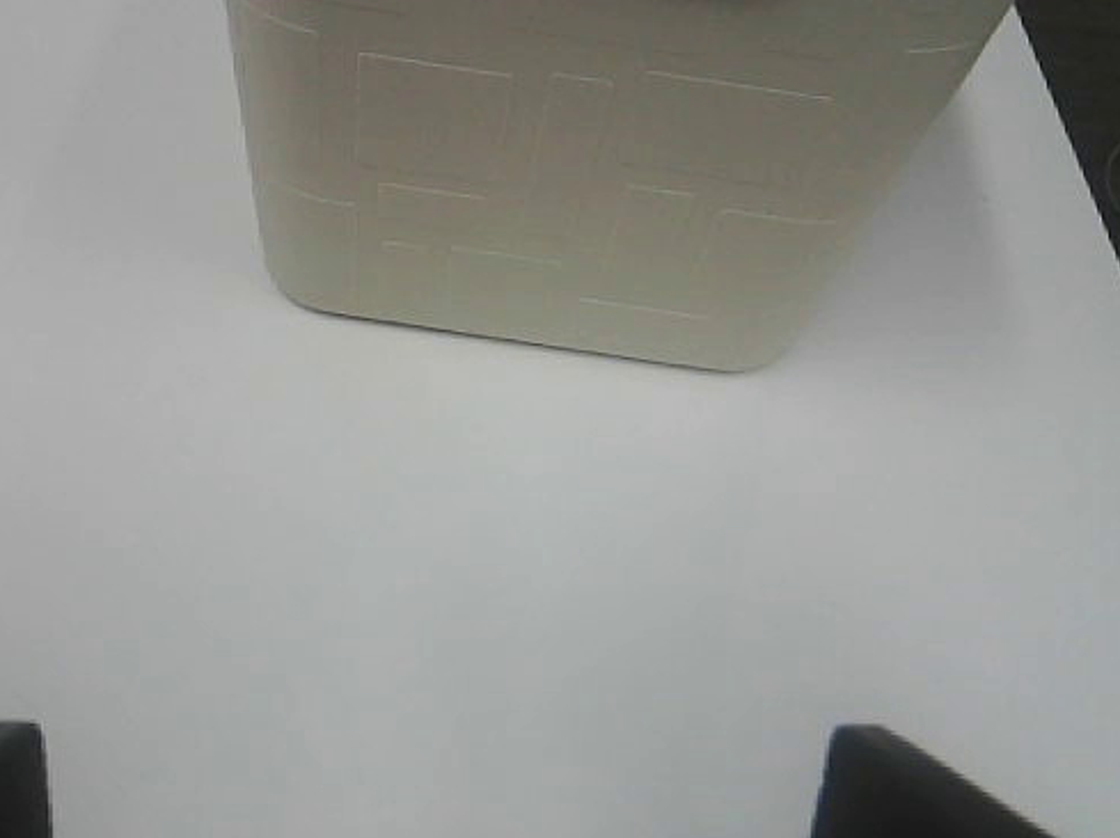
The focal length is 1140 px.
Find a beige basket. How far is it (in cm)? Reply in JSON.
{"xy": [617, 204], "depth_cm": 38.4}
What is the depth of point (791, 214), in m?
0.379
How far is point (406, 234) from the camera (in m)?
0.411
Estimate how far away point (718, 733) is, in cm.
37.9
